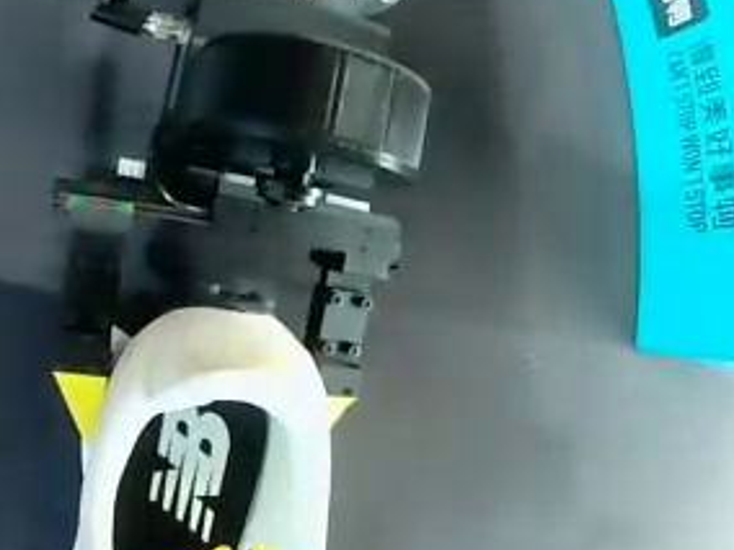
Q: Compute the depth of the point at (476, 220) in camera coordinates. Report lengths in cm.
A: About 30.9cm
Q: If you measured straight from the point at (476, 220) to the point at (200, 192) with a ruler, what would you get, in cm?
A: About 17.4cm
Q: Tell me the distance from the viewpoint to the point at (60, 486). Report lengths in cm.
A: About 20.5cm
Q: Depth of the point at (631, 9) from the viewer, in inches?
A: About 14.8in
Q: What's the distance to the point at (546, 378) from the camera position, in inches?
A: About 12.7in
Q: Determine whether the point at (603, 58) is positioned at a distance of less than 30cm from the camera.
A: No
